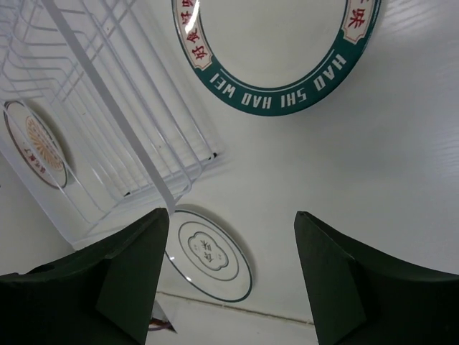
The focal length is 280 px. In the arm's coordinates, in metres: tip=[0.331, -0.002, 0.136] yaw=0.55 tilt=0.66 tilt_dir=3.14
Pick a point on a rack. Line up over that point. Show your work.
Rack: at (125, 157)
Where the gripper would land: (321, 129)
Error right in the image: about -0.307 m
Error up in the image: about -0.110 m
Image right, in the arm's axes = (cos(yaw), sin(yaw)) = (cos(0.55), sin(0.55)) = (0.853, 0.523)
Image up, in the arm's axes = (-sin(yaw), cos(yaw)) = (-0.523, 0.853)
Move = error right * image right + error up * image up = -0.307 * (0.853, 0.523) + (-0.110) * (-0.523, 0.853) = (-0.204, -0.254) m
Target = tip + move = (0.331, -0.002) + (-0.204, -0.254) = (0.127, -0.256) m
Distance to move = sqrt((-0.204)^2 + (-0.254)^2) = 0.326 m
Already lined up (within 0.02 m)? 0.326 >= 0.02, so no
